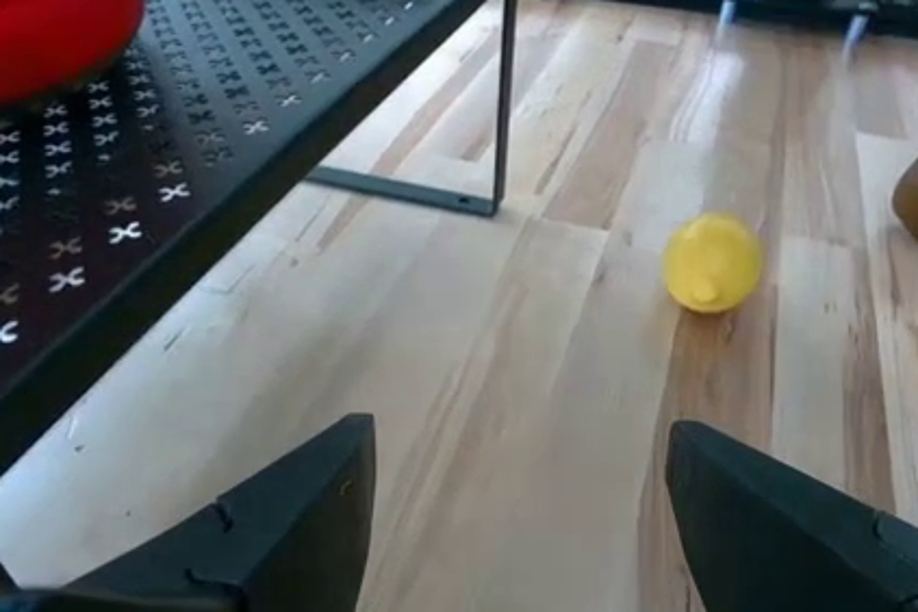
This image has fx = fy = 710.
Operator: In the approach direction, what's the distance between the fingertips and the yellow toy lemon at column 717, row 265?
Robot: Around 20.5 centimeters.
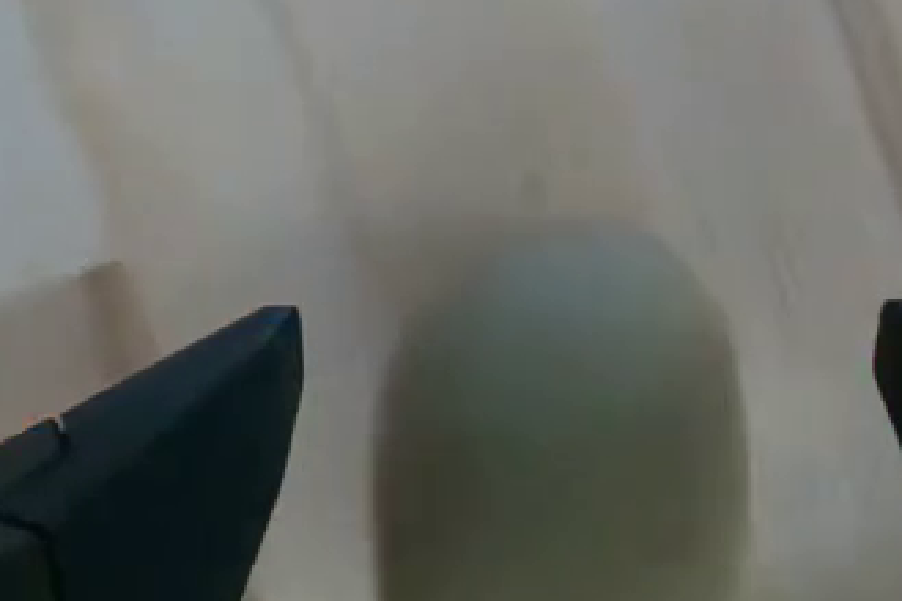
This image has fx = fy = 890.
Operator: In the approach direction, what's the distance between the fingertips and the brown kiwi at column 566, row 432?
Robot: Around 2.6 centimeters.
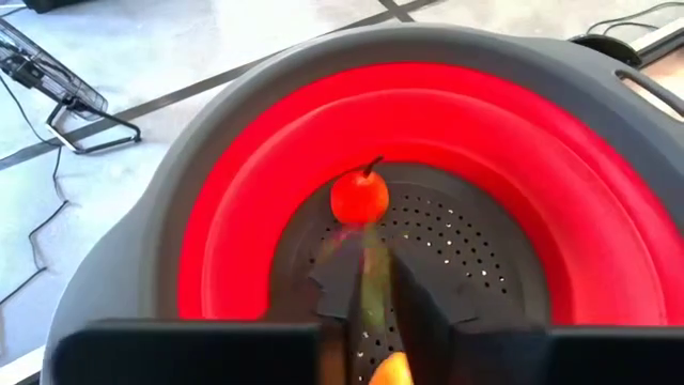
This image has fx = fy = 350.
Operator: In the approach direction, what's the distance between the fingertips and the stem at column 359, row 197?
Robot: Around 6.8 centimeters.
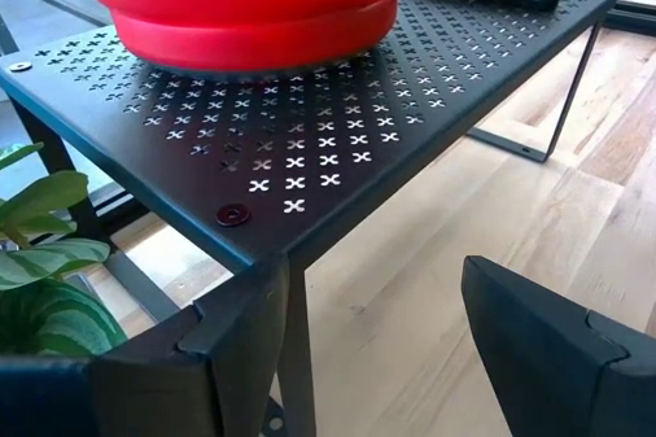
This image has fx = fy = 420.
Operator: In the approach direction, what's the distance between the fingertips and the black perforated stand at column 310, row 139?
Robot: Around 6.2 centimeters.
